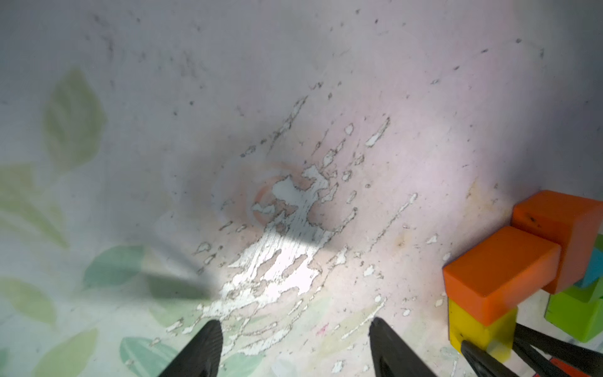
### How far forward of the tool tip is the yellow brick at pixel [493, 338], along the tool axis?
~0.026 metres.

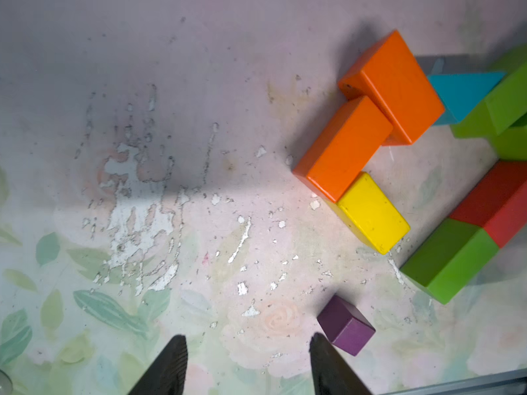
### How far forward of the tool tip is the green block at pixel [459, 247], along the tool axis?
~0.081 metres.

